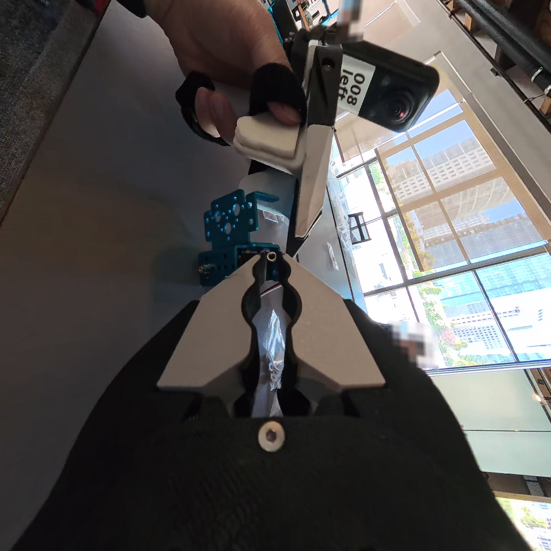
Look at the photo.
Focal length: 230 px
- The point at 236,272 further away than the point at 446,244?
- No
- Which has the larger distance to the camera, the point at 526,219 or the point at 224,141?
- The point at 526,219
- What's the range from the camera to the point at 176,296?
- About 146 millimeters
- please estimate depth for the point at 325,135
- About 131 millimeters
- What's the 3D distance the point at 48,253 to the point at 176,296?
- About 62 millimeters
